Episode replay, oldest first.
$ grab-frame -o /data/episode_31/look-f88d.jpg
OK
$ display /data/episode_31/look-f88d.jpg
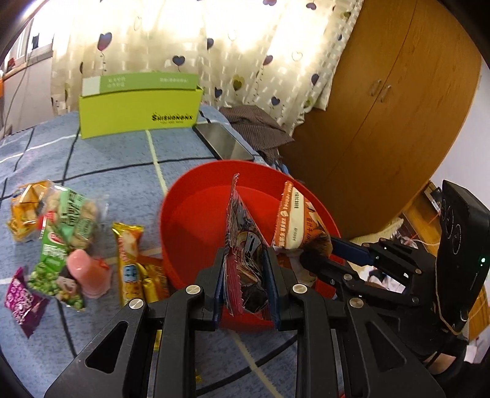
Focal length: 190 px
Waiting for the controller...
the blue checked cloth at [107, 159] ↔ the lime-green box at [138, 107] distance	12.4 centimeters
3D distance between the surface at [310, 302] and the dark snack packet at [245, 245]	5.7 centimeters
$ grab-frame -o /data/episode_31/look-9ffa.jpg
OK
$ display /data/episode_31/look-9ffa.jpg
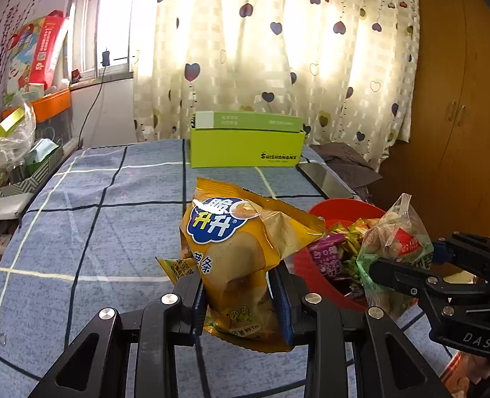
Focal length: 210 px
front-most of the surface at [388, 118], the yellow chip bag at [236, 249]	the yellow chip bag at [236, 249]
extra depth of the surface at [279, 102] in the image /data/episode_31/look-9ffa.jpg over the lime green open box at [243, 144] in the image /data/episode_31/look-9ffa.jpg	25.7 centimeters
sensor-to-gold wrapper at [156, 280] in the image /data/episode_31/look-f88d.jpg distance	15.3 centimeters
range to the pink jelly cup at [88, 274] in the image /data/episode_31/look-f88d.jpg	11.3 centimeters
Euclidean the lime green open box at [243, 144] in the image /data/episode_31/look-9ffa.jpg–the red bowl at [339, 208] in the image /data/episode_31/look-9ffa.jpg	24.4 centimeters
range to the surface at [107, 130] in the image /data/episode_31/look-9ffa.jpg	67.2 centimeters
